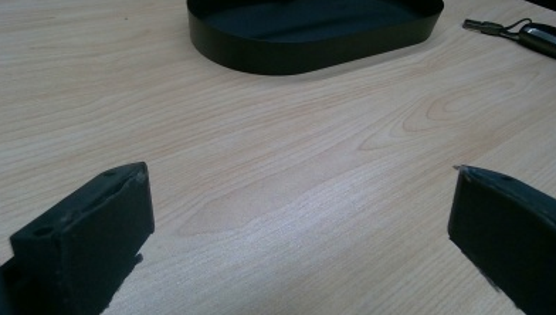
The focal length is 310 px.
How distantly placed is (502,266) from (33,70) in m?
0.31

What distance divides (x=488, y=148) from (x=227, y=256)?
0.20 m

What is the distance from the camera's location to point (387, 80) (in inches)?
10.92

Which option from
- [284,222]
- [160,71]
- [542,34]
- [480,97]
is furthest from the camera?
[542,34]

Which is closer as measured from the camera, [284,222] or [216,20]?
[284,222]

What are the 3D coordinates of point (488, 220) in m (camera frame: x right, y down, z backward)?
(0.052, 0.016, -0.076)

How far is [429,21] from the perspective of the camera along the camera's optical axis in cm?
32.1

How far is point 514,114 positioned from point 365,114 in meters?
0.13

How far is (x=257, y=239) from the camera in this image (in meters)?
0.16

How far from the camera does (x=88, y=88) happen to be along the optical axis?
0.23 m

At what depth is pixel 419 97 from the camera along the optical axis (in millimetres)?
264

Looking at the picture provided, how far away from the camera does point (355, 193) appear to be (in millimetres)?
185

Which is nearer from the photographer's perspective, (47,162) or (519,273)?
(519,273)

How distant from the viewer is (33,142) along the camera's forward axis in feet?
0.61

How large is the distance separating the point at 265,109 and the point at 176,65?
0.09 meters

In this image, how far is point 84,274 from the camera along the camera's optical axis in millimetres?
61

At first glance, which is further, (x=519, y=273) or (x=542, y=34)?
(x=542, y=34)

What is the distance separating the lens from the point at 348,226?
0.17 meters

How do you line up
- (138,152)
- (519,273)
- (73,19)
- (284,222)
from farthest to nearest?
(73,19) → (138,152) → (284,222) → (519,273)

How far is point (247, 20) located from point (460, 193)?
0.30 metres

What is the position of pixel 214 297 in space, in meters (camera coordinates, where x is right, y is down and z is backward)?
(-0.028, 0.062, -0.136)

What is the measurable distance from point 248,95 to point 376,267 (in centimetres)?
15.3

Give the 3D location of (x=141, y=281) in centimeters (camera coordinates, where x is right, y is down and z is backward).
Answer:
(-6.2, 5.6, -13.7)
